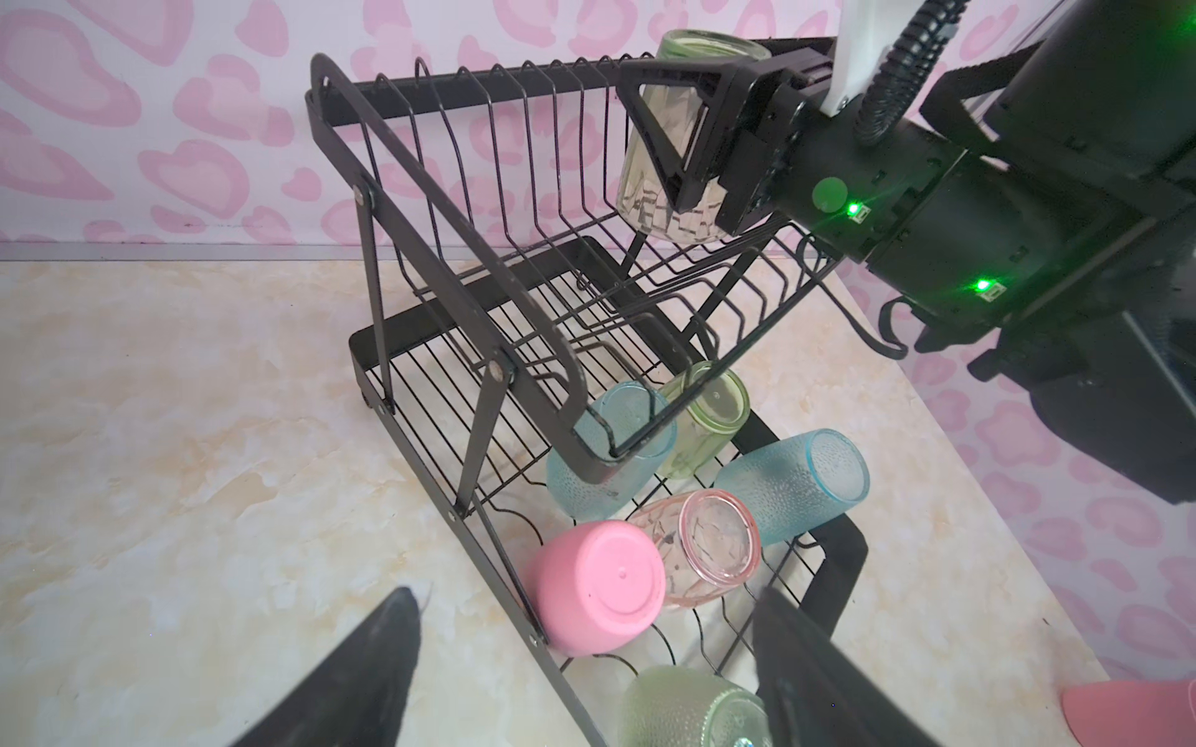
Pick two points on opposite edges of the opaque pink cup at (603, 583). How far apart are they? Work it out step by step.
True size ≈ 8.5 cm
Opposite edges: (537, 612), (661, 559)
Size in the image = √((661 - 537)² + (612 - 559)²) = 135 px
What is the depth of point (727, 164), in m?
0.199
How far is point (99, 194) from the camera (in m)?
0.359
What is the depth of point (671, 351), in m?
0.461
